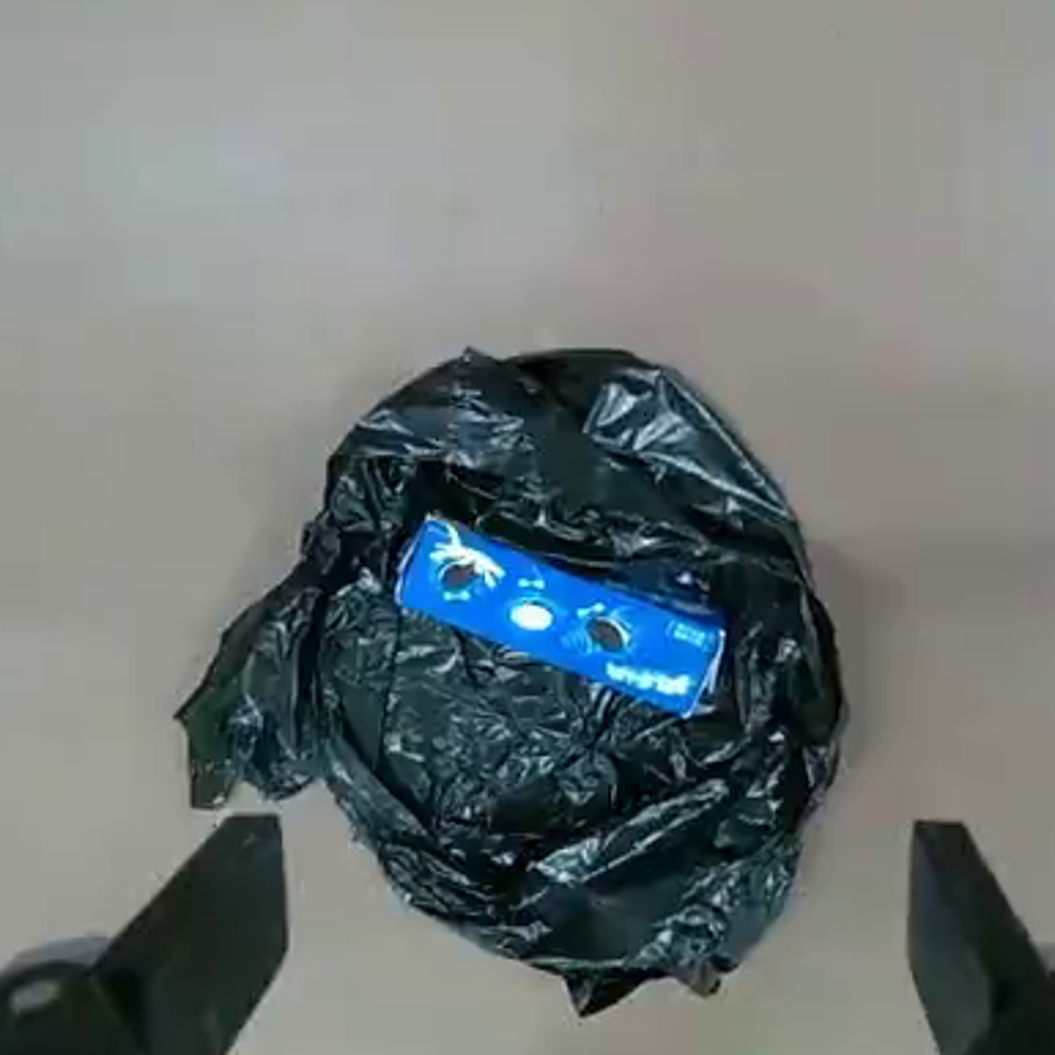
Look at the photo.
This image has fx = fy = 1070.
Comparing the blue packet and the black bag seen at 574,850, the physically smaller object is the blue packet.
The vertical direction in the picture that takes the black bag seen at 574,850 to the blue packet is up.
